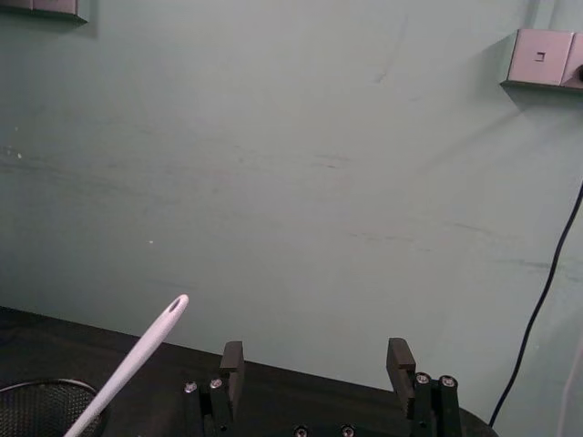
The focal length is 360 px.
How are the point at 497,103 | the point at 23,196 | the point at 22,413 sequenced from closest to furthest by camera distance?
1. the point at 22,413
2. the point at 497,103
3. the point at 23,196

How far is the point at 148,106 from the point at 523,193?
77.7 centimetres

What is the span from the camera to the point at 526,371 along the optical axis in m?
0.77

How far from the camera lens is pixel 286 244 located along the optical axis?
2.513 ft

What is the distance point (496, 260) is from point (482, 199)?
0.13 metres

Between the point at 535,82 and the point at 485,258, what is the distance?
13.37 inches

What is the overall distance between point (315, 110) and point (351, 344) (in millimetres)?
507

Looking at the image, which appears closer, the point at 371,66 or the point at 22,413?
the point at 22,413

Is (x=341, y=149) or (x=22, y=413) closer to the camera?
(x=22, y=413)

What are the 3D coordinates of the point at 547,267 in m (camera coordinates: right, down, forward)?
(0.520, 0.098, 0.719)

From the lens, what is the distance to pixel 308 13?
2.228 ft

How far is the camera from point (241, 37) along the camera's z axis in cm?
69.9

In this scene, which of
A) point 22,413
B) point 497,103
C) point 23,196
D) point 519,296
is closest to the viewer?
point 22,413

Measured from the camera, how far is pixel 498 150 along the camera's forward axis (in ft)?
2.26

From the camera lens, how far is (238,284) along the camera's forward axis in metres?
0.79

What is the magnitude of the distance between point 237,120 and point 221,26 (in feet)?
0.60

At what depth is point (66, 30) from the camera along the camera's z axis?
73.2cm

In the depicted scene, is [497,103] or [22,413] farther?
[497,103]

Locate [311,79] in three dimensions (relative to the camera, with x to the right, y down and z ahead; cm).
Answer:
(4.1, -27.3, 70.1)

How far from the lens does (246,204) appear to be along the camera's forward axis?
75.9 cm

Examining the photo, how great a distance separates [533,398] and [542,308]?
21.0 centimetres

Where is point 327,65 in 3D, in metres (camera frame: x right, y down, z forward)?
(0.071, -0.299, 0.693)

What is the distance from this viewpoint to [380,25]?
670mm
